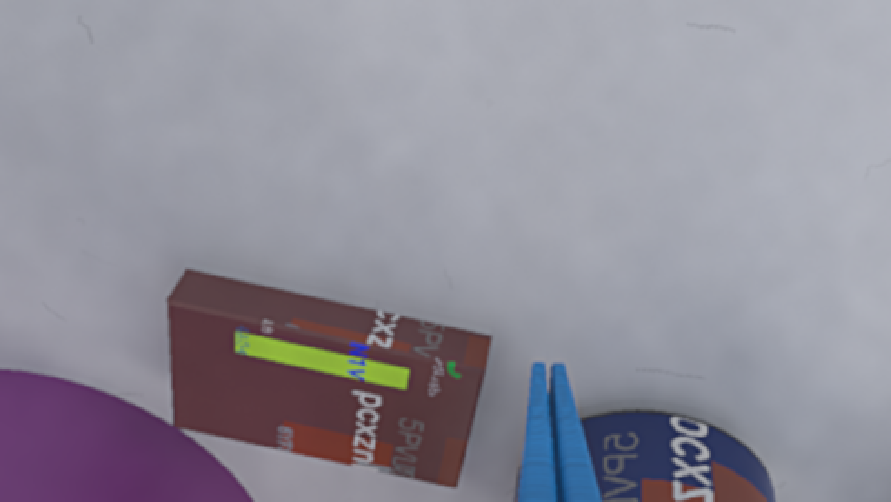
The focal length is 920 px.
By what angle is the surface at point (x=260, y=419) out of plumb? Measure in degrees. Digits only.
90
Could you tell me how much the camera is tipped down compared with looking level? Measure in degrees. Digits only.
52
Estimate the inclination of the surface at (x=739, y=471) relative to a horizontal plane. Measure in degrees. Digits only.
90
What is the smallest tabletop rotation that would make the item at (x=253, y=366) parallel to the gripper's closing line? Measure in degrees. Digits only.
8
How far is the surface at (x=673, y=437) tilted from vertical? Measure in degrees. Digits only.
0
